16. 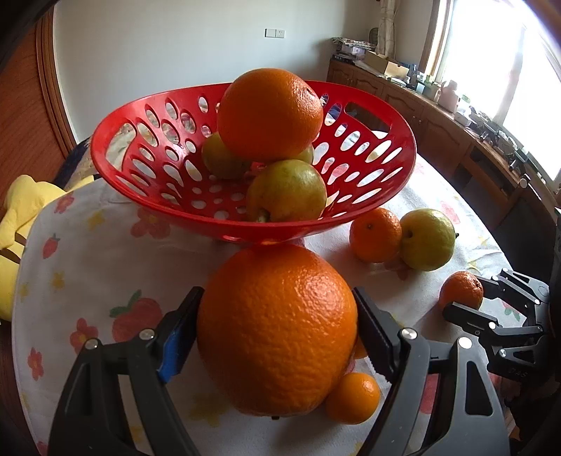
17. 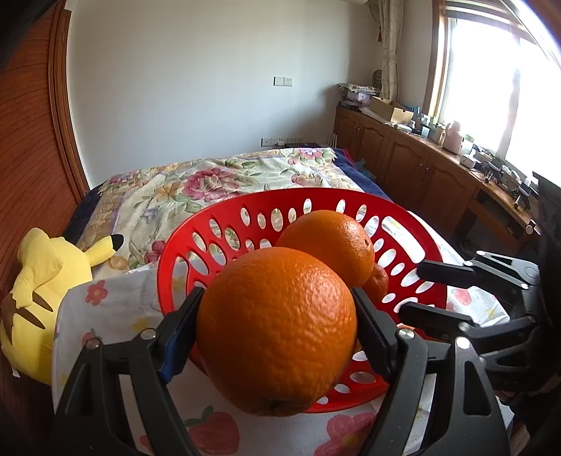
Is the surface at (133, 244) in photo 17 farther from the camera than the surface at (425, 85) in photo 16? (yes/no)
no

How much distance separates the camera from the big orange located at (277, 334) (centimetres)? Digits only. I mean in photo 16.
6.5

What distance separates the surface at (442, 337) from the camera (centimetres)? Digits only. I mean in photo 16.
13.4

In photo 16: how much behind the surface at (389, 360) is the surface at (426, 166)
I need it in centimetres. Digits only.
24.8

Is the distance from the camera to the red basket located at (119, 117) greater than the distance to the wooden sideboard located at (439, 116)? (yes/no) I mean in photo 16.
no

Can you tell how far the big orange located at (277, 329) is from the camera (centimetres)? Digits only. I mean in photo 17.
6.5

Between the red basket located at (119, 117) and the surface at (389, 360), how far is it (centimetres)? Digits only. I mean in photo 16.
22.8

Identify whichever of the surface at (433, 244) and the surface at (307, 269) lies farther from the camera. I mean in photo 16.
surface at (433, 244)

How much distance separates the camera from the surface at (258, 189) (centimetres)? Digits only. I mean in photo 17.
94.1

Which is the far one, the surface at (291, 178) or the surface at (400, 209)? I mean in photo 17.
surface at (291, 178)

